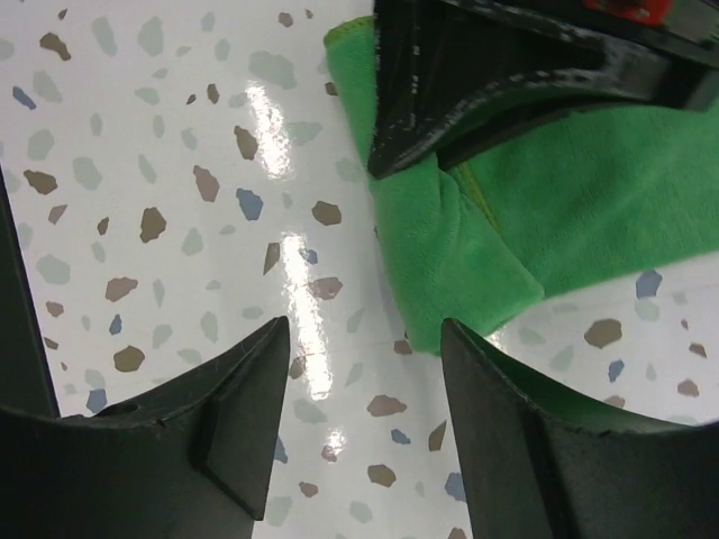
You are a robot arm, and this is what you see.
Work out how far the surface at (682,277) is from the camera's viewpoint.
0.221 metres.

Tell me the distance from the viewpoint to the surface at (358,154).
0.210 metres.

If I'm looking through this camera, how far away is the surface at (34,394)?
0.253 metres.

